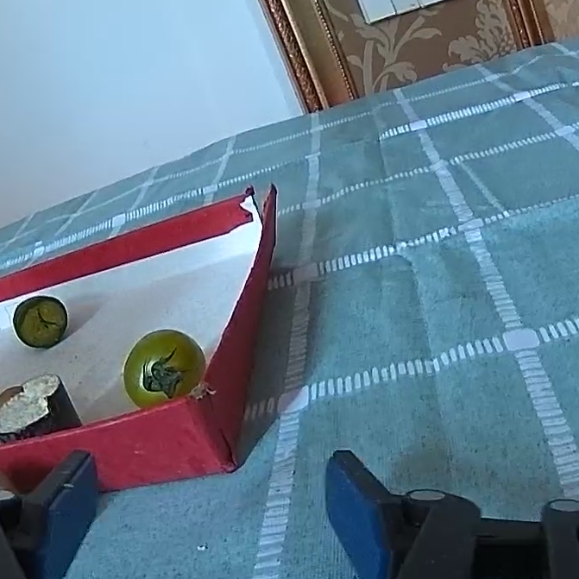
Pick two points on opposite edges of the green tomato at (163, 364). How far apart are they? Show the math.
Real size ~ 3.2 cm
Endpoints: (123, 378), (202, 352)
Size in pixels = sqrt((202 - 123)**2 + (378 - 352)**2) = 83 px
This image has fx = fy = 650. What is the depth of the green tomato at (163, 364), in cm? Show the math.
Depth = focal length * real size / size in pixels = 650 * 3.2 / 83 = 25.1 cm
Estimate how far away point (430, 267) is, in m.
0.279
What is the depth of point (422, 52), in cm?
82.4
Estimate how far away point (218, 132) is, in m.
0.933
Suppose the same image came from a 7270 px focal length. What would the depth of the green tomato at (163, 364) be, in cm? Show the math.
Depth = focal length * real size / size in pixels = 7270 * 3.2 / 83 = 280.3 cm
